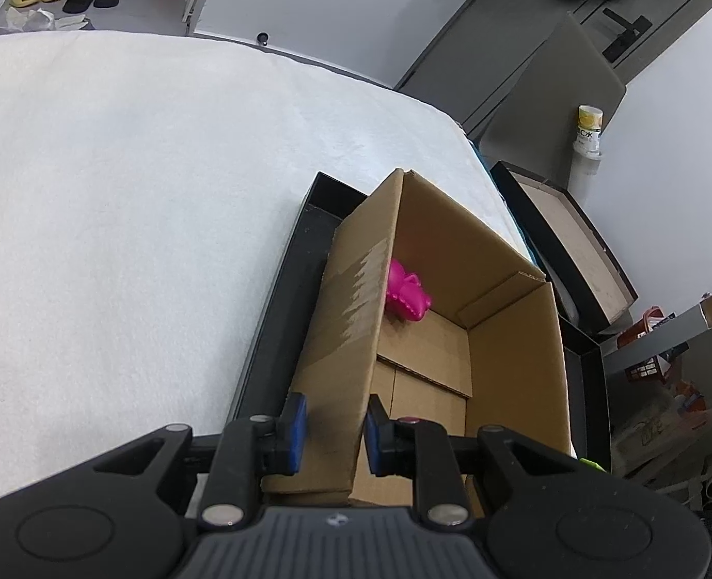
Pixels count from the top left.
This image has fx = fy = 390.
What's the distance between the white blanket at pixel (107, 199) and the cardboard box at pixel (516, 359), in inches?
My estimate is 12.4 in.
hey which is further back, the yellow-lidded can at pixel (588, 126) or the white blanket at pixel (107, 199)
the yellow-lidded can
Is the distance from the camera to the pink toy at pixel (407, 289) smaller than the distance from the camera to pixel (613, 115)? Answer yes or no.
Yes.
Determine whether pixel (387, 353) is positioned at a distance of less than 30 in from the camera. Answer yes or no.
Yes.
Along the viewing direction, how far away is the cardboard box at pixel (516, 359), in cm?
26.5 cm or so.
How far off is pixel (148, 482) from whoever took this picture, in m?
0.059 m from the camera.
